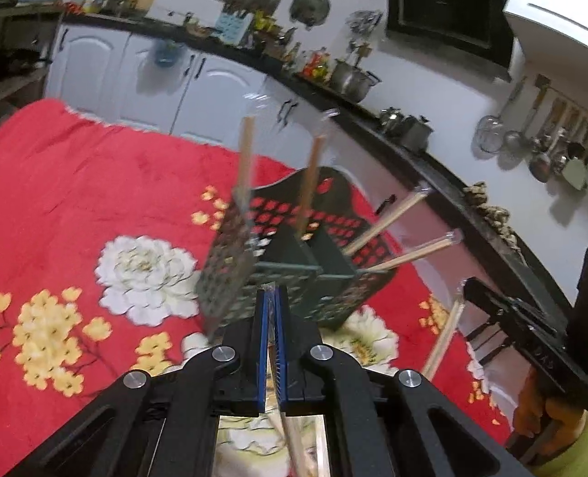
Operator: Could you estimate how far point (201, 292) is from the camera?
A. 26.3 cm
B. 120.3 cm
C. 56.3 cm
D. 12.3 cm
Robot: A
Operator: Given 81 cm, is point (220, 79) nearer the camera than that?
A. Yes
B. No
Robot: B
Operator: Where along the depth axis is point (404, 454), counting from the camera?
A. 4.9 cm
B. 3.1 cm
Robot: A
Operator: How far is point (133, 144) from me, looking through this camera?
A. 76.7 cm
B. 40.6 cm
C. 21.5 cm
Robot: B
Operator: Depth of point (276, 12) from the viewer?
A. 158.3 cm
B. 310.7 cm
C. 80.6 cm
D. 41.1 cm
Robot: A
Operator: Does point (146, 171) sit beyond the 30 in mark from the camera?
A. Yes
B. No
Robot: B
